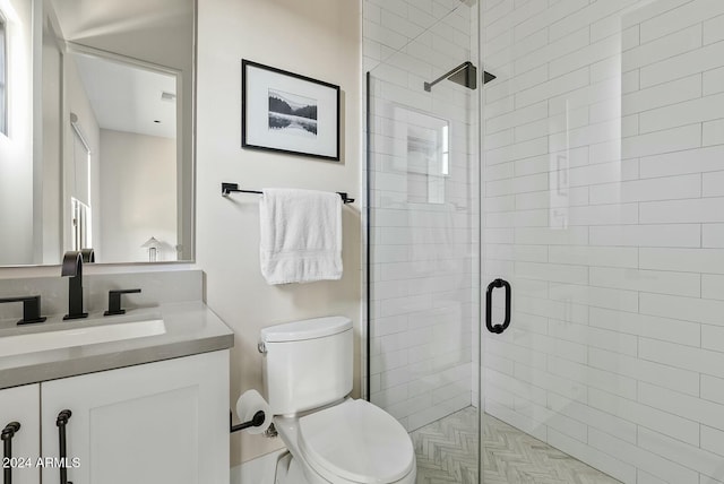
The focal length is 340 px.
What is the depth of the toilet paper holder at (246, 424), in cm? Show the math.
Endpoints: (229, 420), (265, 419)
Physical size ≈ 12.6 cm
Apparent size = √((265 - 229)² + (420 - 419)²) = 36 px
Distance from the camera = focal length × physical size / apparent size = 340 × 12.6 / 36 = 119.0 cm
